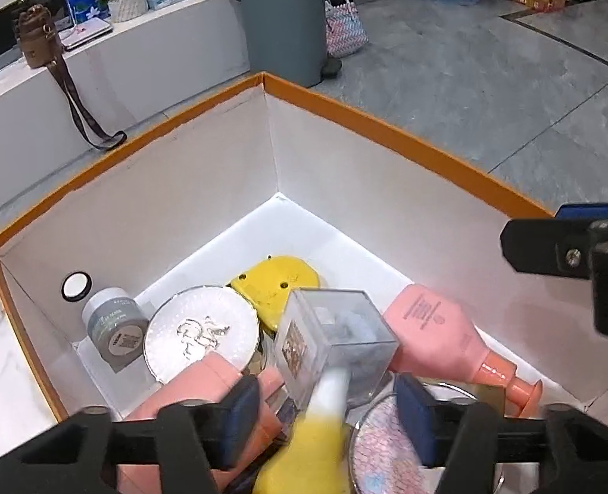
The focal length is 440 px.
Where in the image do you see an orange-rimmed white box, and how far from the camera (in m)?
[136,142], 0.253 m

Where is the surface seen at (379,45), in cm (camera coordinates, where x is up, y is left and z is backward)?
(75.0, -27.0, -151.5)

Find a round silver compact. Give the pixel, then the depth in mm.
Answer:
(202,333), 265 mm

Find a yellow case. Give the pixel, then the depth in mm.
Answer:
(276, 282), 294 mm

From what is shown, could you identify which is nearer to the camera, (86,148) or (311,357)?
(311,357)

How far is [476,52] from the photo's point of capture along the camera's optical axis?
4.795 ft

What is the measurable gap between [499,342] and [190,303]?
0.205 m

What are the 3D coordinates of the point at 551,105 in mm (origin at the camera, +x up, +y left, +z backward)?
(464, -772, -1203)

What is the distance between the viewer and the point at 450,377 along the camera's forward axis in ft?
0.756

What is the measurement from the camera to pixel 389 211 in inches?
11.21

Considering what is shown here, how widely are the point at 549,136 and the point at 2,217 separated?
157.6cm

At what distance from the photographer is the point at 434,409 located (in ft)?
0.339

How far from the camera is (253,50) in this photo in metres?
1.268

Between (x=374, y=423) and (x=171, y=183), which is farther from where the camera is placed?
(x=171, y=183)

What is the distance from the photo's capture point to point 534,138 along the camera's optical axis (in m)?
1.084

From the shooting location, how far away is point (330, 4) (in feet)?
4.470

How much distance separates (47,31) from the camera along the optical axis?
3.113ft

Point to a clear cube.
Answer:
[333, 339]

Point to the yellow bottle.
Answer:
(309, 464)

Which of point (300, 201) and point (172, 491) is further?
point (300, 201)

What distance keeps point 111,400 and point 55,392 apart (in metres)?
0.118

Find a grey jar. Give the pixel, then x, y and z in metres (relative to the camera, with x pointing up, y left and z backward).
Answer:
(115, 323), at (-0.047, 0.119, -0.260)

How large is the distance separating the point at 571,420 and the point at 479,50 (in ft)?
5.609
